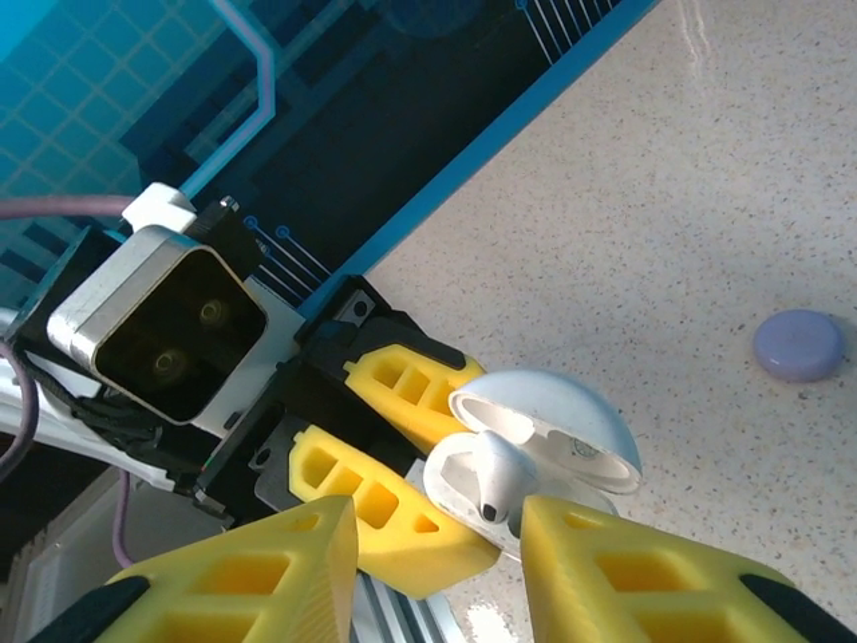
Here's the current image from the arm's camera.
**how much further forward from the gripper tips to the round pale purple case at column 800, row 343
[centimetres] Just the number.**
22.5

**What lateral offset do the fingertips have to make up to be aligned with the round pale purple case at column 800, row 343? [centimetres] Just the number. Positive means right.**
23.3

